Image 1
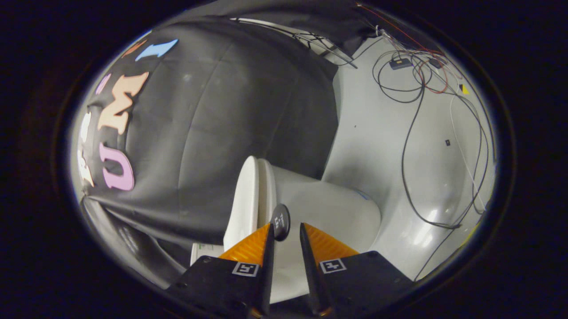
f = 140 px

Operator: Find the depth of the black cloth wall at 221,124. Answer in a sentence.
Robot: I'd say 44.3 centimeters.
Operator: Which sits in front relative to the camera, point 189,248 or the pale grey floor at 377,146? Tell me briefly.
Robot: The pale grey floor at 377,146, it seems.
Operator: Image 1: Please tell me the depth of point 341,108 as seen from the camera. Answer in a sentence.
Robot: It's roughly 54.5 centimeters from the lens.
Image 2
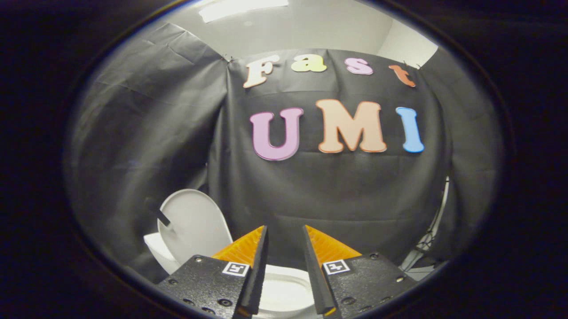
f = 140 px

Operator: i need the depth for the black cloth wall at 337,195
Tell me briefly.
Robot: 58.2 centimeters or so.
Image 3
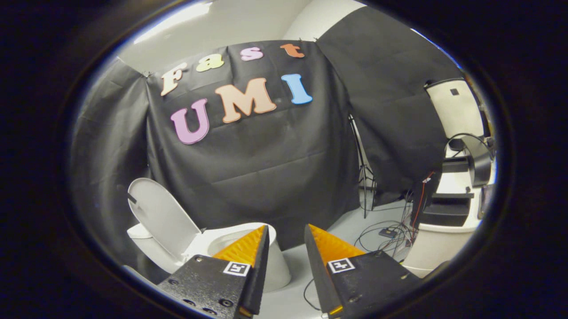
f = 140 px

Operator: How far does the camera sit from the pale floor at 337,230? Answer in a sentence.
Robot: The pale floor at 337,230 sits about 79.7 centimeters away.
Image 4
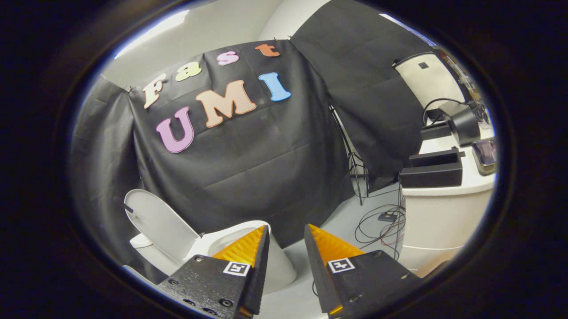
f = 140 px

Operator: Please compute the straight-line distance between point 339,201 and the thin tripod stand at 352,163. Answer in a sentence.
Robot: It's about 35.6 centimeters.
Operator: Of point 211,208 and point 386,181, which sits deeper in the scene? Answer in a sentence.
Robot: Point 386,181 is deeper.
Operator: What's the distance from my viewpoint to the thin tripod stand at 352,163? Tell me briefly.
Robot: Looks like 105.4 centimeters.
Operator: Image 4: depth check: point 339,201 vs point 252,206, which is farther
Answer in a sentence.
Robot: It would be point 339,201.
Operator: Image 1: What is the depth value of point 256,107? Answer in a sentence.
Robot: It's roughly 45.7 centimeters from the lens.
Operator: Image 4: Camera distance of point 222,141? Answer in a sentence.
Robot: Its depth is about 73.7 centimeters.
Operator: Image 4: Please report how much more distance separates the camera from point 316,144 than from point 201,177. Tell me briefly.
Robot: 17.5 centimeters, approximately.
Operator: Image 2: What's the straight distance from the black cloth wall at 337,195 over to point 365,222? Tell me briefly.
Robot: roughly 21.7 centimeters
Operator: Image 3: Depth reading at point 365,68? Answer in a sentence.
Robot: The depth is 66.9 centimeters.
